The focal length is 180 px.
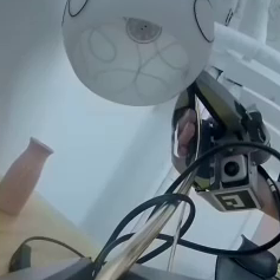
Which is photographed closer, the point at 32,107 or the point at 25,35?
the point at 25,35

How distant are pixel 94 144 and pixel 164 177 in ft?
1.782

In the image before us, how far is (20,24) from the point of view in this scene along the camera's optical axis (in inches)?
9.24

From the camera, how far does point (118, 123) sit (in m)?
0.924

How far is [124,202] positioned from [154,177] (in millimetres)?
268

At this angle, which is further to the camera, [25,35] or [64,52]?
[64,52]

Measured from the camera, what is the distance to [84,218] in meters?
1.156

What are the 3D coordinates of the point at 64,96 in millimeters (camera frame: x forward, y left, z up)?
(432, 190, 119)

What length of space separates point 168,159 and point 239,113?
0.955 m

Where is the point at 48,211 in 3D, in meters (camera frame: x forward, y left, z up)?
(0.333, 0.194, -0.158)

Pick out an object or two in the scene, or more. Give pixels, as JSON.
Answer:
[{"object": "globe", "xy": [141, 32]}, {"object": "thin brass rod", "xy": [118, 259]}]

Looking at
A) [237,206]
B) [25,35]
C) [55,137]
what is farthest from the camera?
[55,137]

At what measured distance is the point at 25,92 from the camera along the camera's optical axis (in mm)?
308

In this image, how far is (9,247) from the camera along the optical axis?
15.9cm

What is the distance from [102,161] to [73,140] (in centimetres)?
40.3

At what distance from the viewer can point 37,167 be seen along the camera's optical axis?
0.812 feet

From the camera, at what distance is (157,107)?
58.91 inches

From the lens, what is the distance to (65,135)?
51.2 cm
